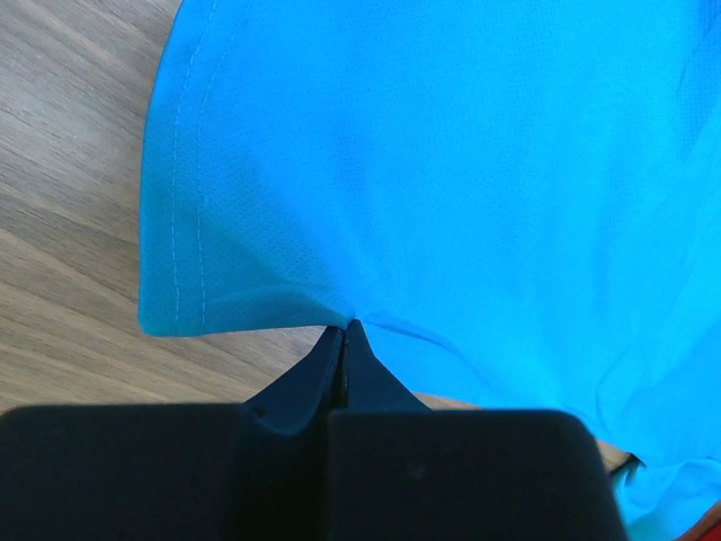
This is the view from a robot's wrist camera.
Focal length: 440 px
please estimate depth for the point at (47, 21)
A. 7.6 cm B. 11.6 cm
B
am i right that the point at (166, 364) is further from camera than the point at (432, 29)
A. No B. Yes
B
Could you estimate how far the teal cloth at (451, 169) is from the camera?
A. 29.0 cm B. 16.9 cm
B
Depth to the point at (504, 251), please.
A. 11.1 cm B. 19.3 cm C. 6.4 cm
B
